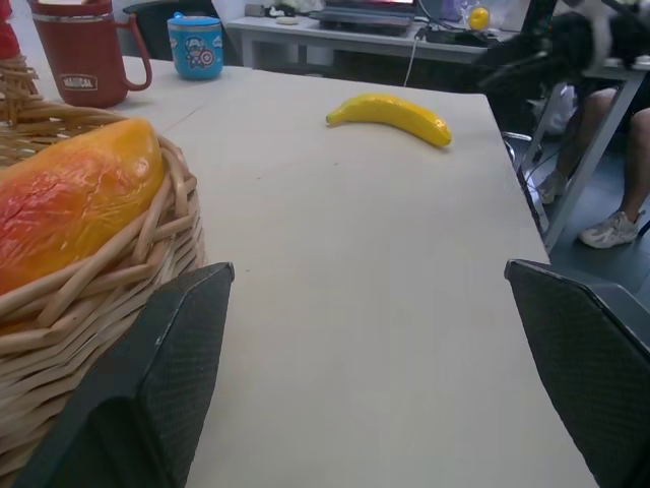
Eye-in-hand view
Estimate the distance from the camera to the distant banana near (392,110). -> ~494 mm
Estimate the distance from the camera to the mango near (70,198). -> ~121 mm
Estimate the distance from the camera to pixel (429,246). -> ~312 mm
Estimate the distance from the camera to pixel (407,313). -> ~251 mm
